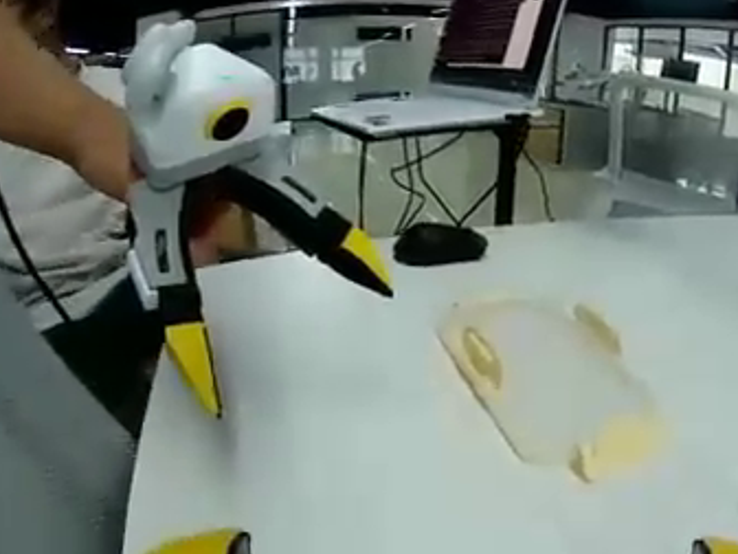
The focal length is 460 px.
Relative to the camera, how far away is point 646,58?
13.870ft

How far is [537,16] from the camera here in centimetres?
57.2

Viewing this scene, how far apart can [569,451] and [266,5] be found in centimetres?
563.0

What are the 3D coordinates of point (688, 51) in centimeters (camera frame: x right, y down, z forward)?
(335.8, -264.6, 378.3)

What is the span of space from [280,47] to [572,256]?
5255 mm

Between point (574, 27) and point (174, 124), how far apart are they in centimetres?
606.7

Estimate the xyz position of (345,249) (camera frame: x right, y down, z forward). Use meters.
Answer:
(-0.015, -0.017, 0.288)

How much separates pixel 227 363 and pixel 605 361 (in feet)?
0.95

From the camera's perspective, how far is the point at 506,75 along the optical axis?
63.1 cm

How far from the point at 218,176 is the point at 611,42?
19.267 feet

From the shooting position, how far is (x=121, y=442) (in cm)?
27.2

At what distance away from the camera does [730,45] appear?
3343 millimetres

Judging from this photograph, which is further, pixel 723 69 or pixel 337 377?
pixel 723 69

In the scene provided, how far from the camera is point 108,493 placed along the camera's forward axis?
0.23 m

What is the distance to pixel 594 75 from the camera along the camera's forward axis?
15.703ft

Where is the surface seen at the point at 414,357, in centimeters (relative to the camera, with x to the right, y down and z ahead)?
(3.3, 6.0, 34.1)

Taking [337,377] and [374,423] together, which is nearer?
[374,423]

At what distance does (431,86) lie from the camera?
84.5 centimetres

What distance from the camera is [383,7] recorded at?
4631 millimetres

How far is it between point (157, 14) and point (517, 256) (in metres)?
5.59

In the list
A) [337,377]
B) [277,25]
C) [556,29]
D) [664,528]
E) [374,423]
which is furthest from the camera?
[277,25]

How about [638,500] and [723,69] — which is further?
[723,69]

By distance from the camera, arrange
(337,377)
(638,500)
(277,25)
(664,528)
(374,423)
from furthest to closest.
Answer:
(277,25) → (337,377) → (374,423) → (638,500) → (664,528)
